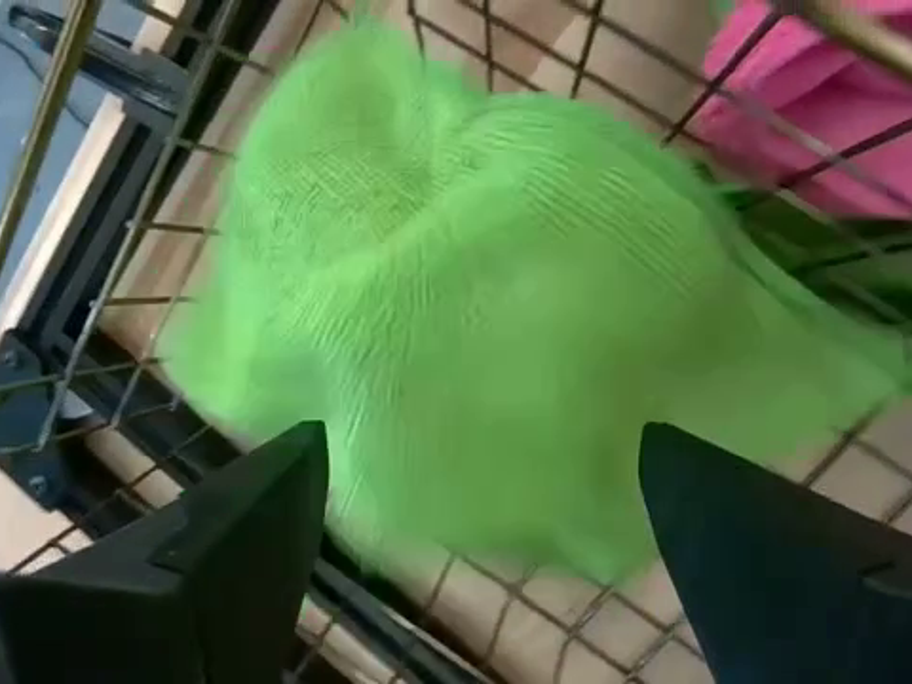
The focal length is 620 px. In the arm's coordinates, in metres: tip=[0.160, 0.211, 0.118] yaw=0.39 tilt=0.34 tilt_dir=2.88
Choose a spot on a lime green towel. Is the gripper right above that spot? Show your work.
Lime green towel: pixel (510, 325)
Spot straight below the gripper: (526, 398)
Offset right in the image: about -0.004 m
Offset up in the image: about 0.018 m
Image right, in the arm's axes = (cos(yaw), sin(yaw)) = (cos(0.39), sin(0.39)) = (0.925, 0.380)
Image up, in the arm's axes = (-sin(yaw), cos(yaw)) = (-0.380, 0.925)
Move = offset right * image right + offset up * image up = -0.004 * (0.925, 0.380) + 0.018 * (-0.380, 0.925) = (-0.011, 0.015) m
Goal = tip + move = (0.160, 0.211) + (-0.011, 0.015) = (0.149, 0.226) m
Length of the move = sqrt((-0.011)^2 + 0.015^2) = 0.019 m
Lined up (within 0.02 m)? 0.019 < 0.02, so yes
